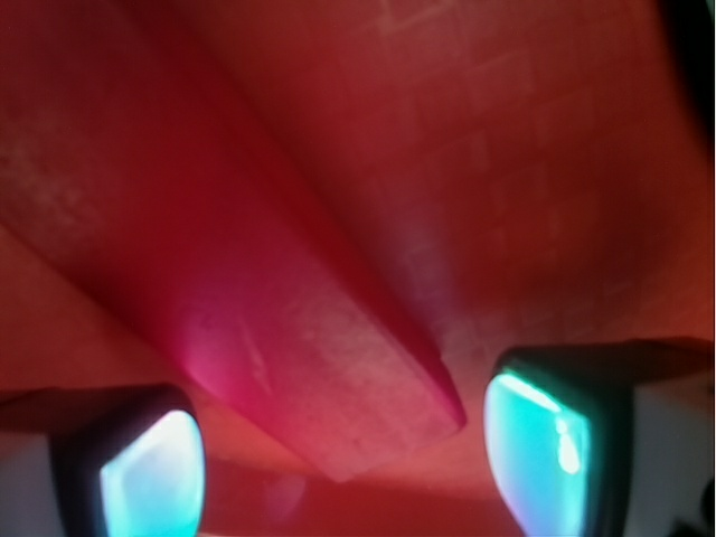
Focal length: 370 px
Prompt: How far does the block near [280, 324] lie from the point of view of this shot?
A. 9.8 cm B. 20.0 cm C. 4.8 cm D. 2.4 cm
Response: C

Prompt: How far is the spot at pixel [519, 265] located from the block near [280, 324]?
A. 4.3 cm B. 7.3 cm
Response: A

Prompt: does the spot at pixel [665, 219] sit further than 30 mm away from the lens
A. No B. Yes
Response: B

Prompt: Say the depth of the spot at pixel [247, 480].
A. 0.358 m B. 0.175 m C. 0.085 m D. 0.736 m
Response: C

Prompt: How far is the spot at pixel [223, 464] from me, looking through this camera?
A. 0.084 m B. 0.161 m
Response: A

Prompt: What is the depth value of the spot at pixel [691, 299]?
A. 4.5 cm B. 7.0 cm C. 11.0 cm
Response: B

